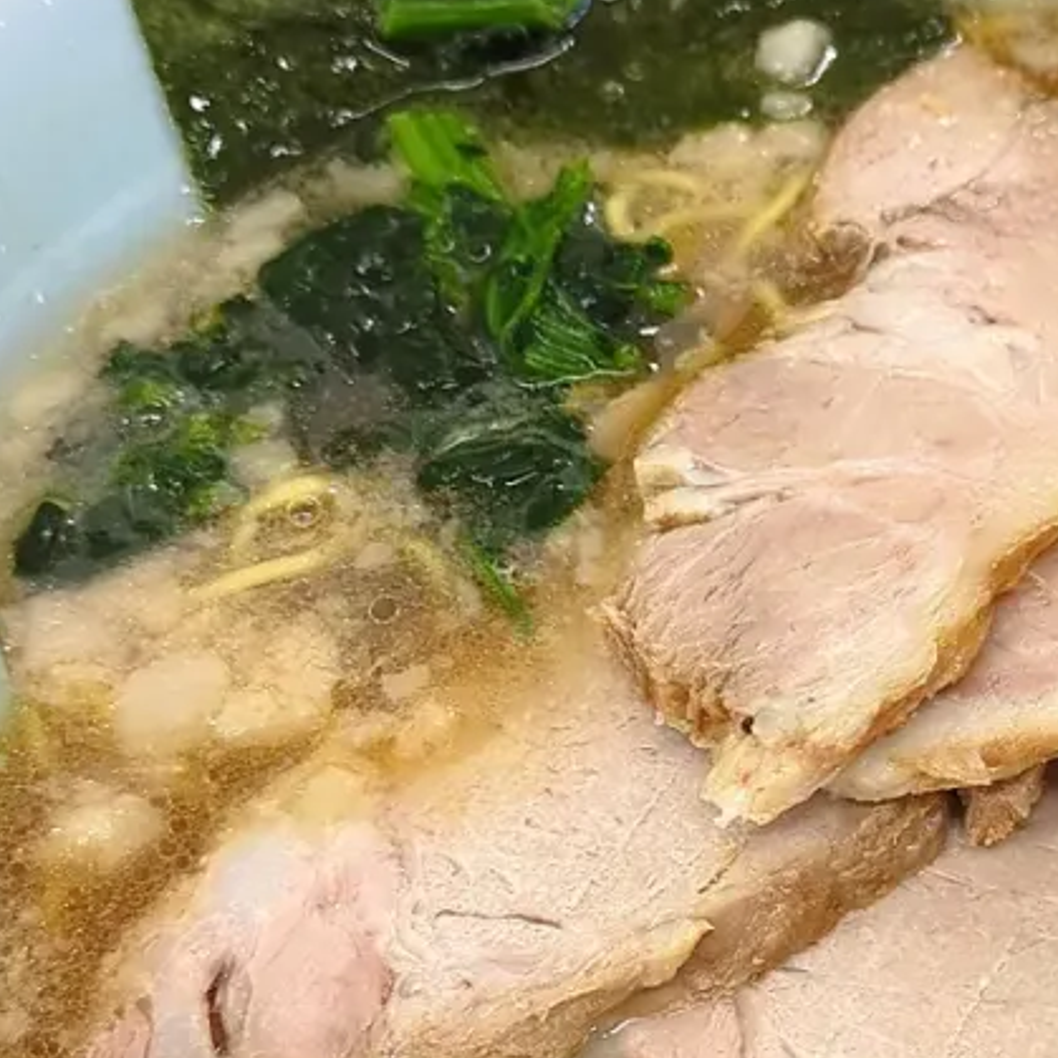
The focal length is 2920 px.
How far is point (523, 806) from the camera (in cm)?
26.2
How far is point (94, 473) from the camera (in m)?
0.29
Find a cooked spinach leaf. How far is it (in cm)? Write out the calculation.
Location: (380, 367)
Opposite edges: (18, 541), (665, 251)
Span in the image = √((665 − 18)² + (541 − 251)²) = 709 px
Real span ≈ 7.3 cm
Distance from the camera = focal length × real span ÷ span in the image = 2920 × 7.3 ÷ 709 = 30.1 cm
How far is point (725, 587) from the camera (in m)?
0.26
